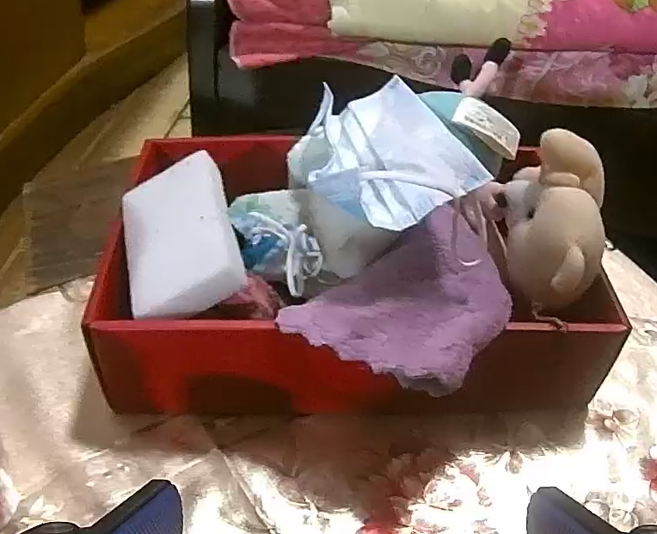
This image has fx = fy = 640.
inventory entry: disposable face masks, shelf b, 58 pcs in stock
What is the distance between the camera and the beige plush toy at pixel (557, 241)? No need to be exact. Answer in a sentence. I'd say 32 centimeters.
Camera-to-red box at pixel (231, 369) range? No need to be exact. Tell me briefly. Somewhere near 32 centimeters.
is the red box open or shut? open, no lid on
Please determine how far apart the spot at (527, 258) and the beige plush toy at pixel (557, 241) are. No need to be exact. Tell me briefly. 2 centimeters or so.
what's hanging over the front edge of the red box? the purple cloth
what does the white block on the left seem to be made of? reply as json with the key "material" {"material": "foam"}
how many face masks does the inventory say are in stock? 58 pcs
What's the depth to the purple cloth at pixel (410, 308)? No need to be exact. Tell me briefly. 30 centimeters, roughly.
